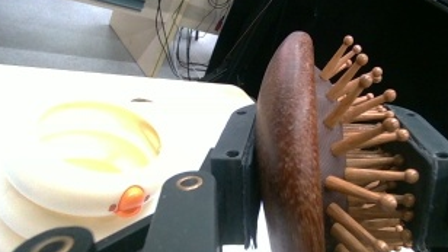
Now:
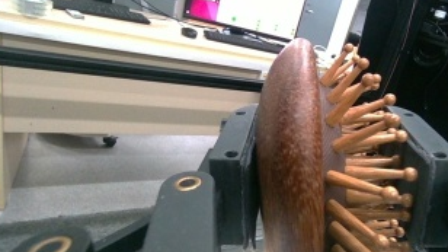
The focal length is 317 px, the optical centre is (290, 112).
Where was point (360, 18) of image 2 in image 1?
out of view
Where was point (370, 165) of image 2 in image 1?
moved
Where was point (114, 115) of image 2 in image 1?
out of view
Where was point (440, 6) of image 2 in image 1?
out of view
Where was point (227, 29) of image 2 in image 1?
out of view
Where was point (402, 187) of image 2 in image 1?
on the gripper
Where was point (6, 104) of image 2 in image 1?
out of view
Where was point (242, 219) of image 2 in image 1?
on the gripper
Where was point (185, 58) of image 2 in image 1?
out of view
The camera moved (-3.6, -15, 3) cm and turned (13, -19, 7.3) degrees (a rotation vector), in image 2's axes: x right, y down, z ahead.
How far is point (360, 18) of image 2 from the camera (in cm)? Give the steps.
In image 1: out of view, so can't triangulate
Estimated depth ≈ 512.3 cm
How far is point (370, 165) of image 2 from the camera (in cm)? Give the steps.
In image 1: it moved, so can't triangulate
Estimated depth ≈ 9.3 cm
